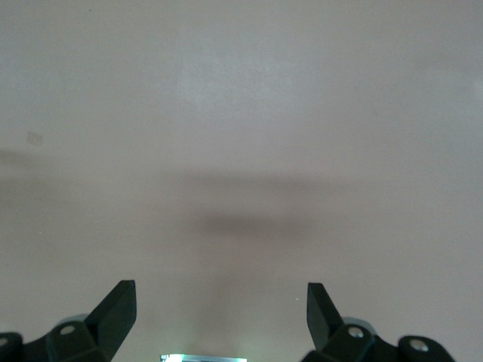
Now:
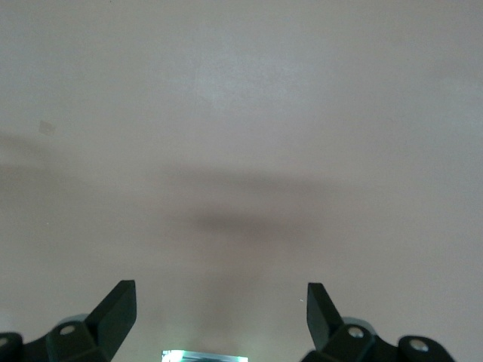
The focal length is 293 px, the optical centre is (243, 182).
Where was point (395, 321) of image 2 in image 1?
[394, 316]
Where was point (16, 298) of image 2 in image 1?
[14, 309]
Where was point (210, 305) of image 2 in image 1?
[206, 308]
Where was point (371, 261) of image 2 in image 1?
[365, 256]
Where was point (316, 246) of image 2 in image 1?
[309, 244]
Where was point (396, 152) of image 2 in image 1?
[384, 145]
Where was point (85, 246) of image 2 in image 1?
[79, 255]
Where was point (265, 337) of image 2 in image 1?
[263, 337]
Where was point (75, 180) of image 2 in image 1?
[65, 189]
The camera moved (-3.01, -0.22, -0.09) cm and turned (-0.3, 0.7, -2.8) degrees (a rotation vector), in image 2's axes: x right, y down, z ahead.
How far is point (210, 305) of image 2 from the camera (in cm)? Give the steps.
Same point in image 1: (206, 308)
Lens distortion: small
With the camera's turn undone = (206, 308) rotated by (0.3, -0.7, 2.8) degrees = (196, 304)
Parallax in x = 196 - 210 = -14 px
Pixels from centre = 196 - 243 = -47 px
Depth = (focal length · move right - pixels from centre · move ahead) / parallax = (293 · (-3.01) - (-47) · (-0.09)) / (-14) = (-881.93 - 4.23) / (-14) = -886.16 / (-14) = 63.3 cm
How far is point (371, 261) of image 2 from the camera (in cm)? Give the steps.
Same point in image 1: (365, 256)
Lens distortion: small
With the camera's turn undone = (365, 256) rotated by (0.3, -0.7, 2.8) degrees = (357, 260)
Parallax in x = 357 - 371 = -14 px
Pixels from centre = 357 - 243 = 114 px
Depth = (focal length · move right - pixels from centre · move ahead) / parallax = (293 · (-3.01) - 114 · (-0.09)) / (-14) = (-881.93 - (-10.26)) / (-14) = -871.67 / (-14) = 62.3 cm
